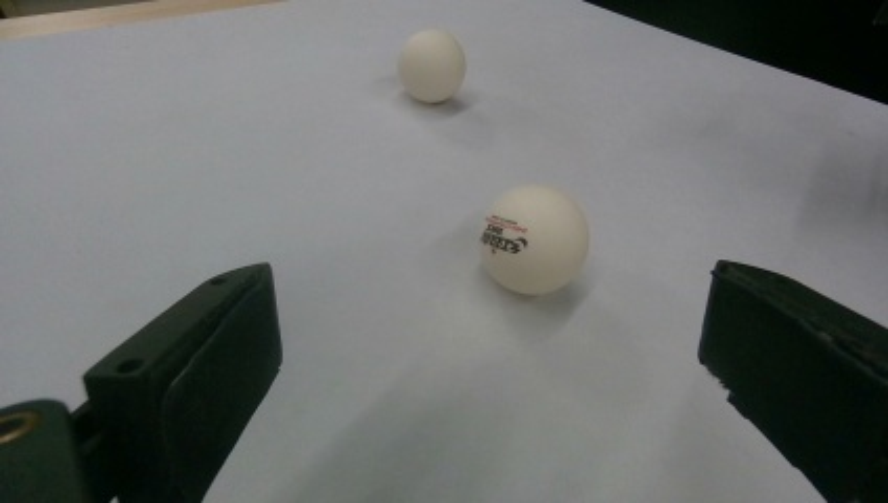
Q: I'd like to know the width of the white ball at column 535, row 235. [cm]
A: 3.6 cm
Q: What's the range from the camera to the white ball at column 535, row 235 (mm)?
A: 150 mm
